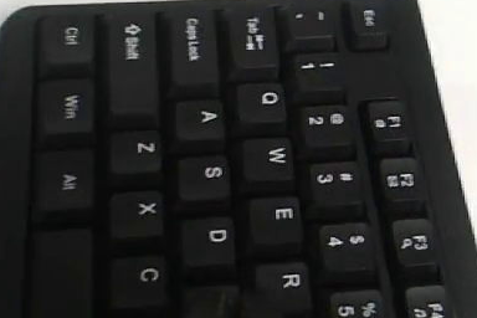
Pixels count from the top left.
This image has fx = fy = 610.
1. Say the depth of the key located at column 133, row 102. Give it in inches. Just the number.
7.1
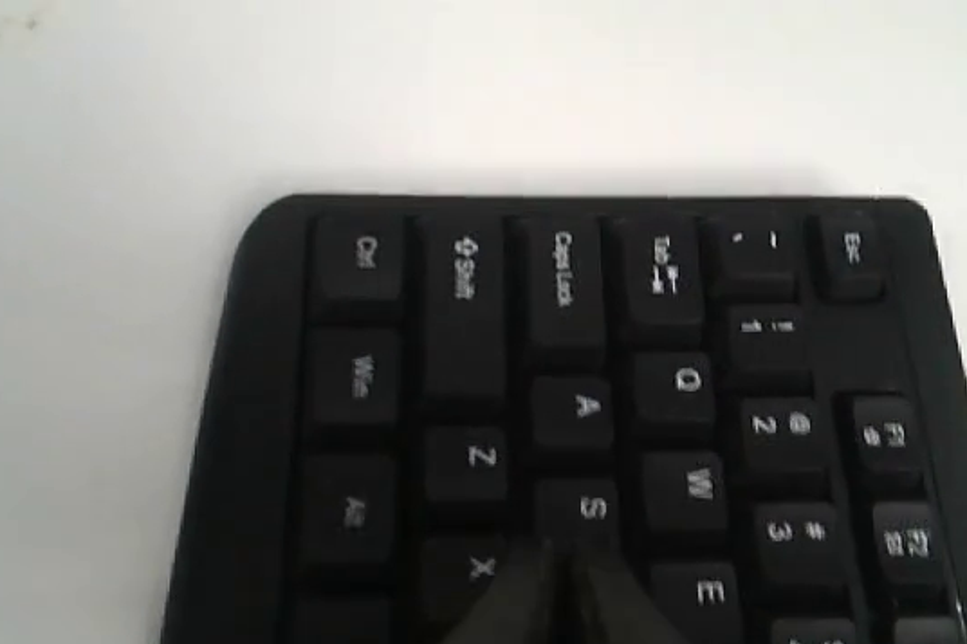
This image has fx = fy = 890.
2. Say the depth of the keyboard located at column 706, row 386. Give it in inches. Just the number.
6.3
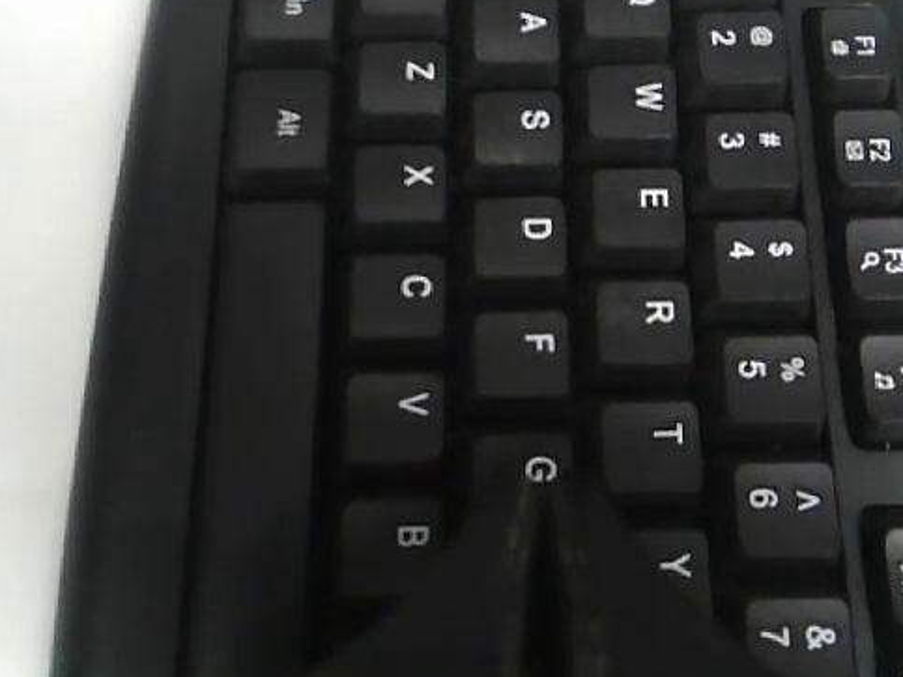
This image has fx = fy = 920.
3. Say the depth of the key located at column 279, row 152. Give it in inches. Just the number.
5.9
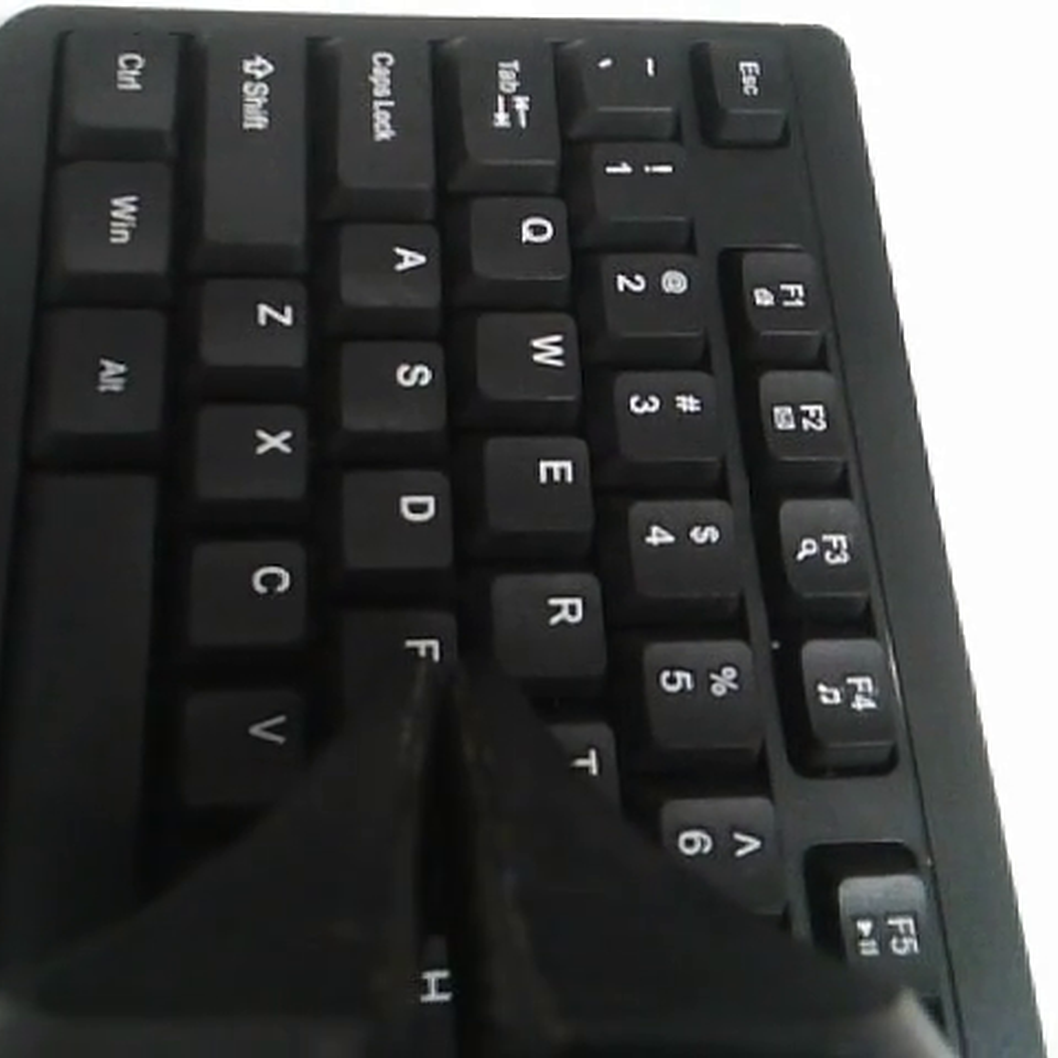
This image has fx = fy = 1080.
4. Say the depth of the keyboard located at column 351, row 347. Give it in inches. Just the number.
5.8
